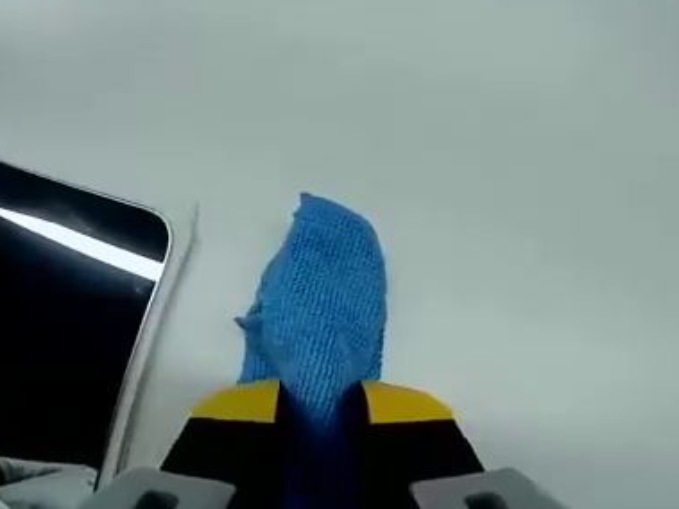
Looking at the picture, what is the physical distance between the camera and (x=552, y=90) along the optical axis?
7.41 inches

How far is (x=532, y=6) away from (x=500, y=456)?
302 mm

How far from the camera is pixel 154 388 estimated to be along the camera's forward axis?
0.403 ft

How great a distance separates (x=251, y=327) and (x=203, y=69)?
0.465ft

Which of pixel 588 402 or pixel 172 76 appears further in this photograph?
pixel 172 76

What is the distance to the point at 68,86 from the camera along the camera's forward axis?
0.170 m

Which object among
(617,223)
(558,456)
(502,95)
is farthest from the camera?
(502,95)

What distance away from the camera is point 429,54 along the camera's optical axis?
0.188 metres

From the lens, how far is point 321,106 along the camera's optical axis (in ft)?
0.558

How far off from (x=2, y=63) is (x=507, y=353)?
1.256 ft

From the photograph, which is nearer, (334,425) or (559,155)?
(334,425)

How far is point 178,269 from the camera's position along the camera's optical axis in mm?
136

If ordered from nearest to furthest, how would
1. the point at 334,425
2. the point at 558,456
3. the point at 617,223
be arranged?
1. the point at 334,425
2. the point at 558,456
3. the point at 617,223

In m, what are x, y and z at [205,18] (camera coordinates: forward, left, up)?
(0.191, 0.082, 0.147)

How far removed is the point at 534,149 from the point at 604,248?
62 millimetres

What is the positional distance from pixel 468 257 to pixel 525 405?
2.63 inches

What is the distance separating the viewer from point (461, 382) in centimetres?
13.2

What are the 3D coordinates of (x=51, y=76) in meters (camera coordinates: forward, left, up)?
(0.173, 0.188, 0.113)

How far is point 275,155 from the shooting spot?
15.9 cm

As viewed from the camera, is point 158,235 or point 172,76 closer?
point 158,235

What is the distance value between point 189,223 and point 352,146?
0.257 ft

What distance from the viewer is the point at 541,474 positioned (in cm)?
12.0

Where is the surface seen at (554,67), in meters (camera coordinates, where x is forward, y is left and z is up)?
(0.197, -0.146, 0.117)
